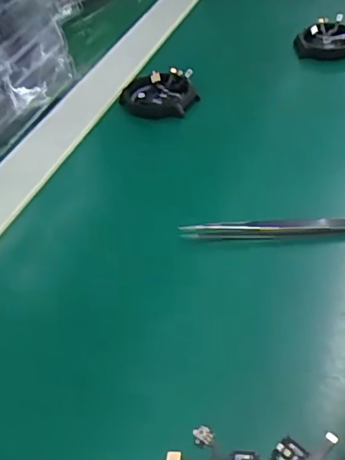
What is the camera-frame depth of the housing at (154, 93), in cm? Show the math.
Opposite edges: (119, 103), (194, 87)
Actual span across the view ~ 5.7 cm
Span in pixels = sqrt((194 - 119)**2 + (103 - 87)**2) = 77 px
Focal length ~ 520 px
Distance = focal length * actual span / span in pixels = 520 * 5.7 / 77 = 38.5 cm
